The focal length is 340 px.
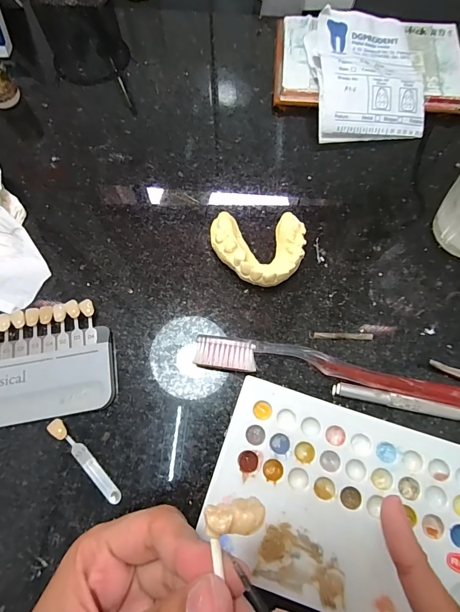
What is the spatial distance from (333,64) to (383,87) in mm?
41

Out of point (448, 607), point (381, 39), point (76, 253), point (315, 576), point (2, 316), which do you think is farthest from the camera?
point (381, 39)

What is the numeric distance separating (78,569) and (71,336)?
4.71 inches

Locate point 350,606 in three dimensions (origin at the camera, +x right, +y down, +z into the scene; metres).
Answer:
(0.056, 0.140, 0.160)

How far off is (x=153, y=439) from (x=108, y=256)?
123mm

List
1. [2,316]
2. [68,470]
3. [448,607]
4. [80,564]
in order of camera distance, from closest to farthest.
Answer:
[448,607] < [80,564] < [68,470] < [2,316]

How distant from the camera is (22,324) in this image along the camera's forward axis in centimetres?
21.1

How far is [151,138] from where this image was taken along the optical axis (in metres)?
0.27

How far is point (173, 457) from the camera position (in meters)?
0.19

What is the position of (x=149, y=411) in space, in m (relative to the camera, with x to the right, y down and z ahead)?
(-0.047, 0.061, 0.201)

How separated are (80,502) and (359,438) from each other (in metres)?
0.15

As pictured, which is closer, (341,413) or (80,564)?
(80,564)

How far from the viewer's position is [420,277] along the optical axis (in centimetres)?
22.8

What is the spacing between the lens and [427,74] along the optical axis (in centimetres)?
27.1

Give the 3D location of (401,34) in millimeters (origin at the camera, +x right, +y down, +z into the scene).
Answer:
(137, -218, 276)

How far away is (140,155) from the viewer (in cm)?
26.3

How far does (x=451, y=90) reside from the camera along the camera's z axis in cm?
26.5

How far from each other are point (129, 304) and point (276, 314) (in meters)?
0.10

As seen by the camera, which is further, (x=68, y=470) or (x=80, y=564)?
(x=68, y=470)

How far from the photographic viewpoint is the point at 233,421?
0.19 metres

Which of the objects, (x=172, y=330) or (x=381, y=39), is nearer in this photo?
(x=172, y=330)

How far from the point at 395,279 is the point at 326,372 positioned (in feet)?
0.27

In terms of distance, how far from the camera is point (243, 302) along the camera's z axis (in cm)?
22.3
